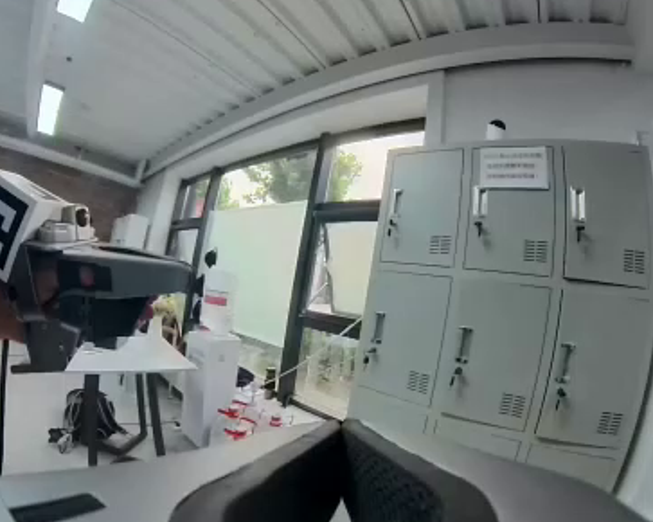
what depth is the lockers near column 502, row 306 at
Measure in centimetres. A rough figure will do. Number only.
69
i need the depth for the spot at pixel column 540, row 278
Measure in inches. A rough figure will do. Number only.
25
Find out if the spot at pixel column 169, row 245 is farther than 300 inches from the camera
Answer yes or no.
no
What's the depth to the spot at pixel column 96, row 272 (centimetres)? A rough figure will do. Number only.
18
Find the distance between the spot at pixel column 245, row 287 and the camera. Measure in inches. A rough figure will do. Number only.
101
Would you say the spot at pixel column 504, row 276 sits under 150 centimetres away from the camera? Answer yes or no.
yes
